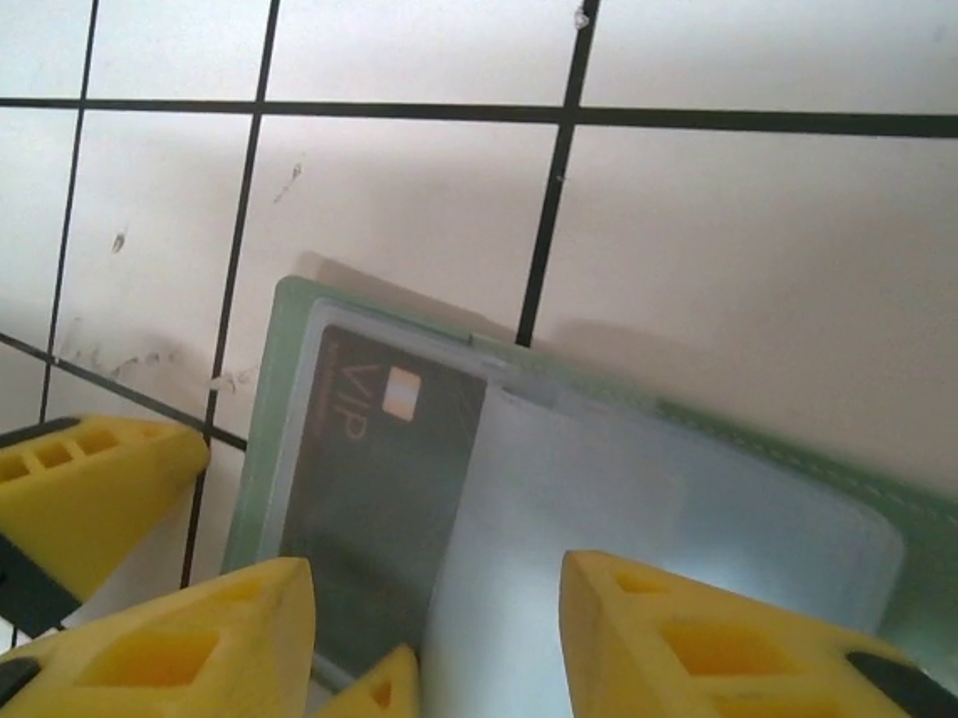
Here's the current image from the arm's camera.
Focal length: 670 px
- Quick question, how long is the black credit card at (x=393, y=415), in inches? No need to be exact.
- 3 inches or so.
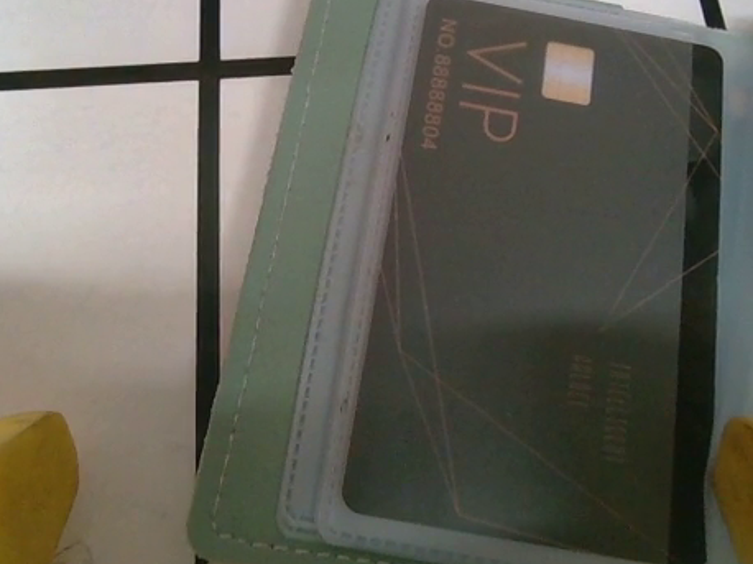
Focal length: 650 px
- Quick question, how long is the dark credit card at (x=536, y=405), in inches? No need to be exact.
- 3 inches or so.
